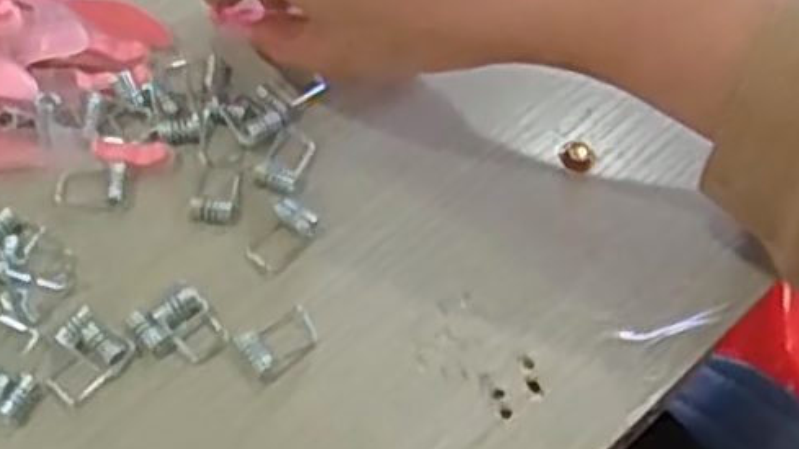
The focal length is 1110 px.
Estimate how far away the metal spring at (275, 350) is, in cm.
33.1
